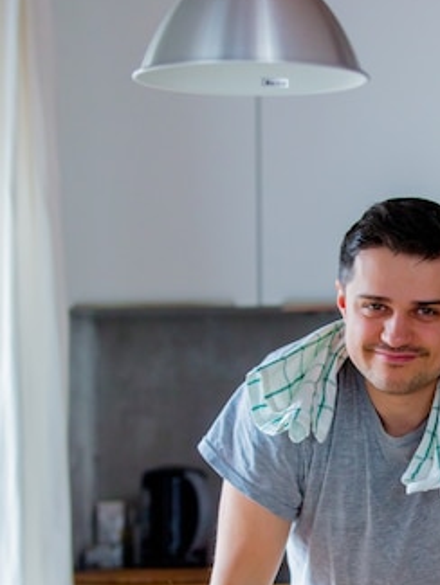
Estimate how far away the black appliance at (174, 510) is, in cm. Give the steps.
Edges: (174, 466), (174, 567)
True size ≈ 22.5 cm
Size in pixels = 567 − 466 = 101 px
Focal length ≈ 2370 px
Distance = focal length × true size ÷ size in pixels = 2370 × 22.5 ÷ 101 = 528.0 cm
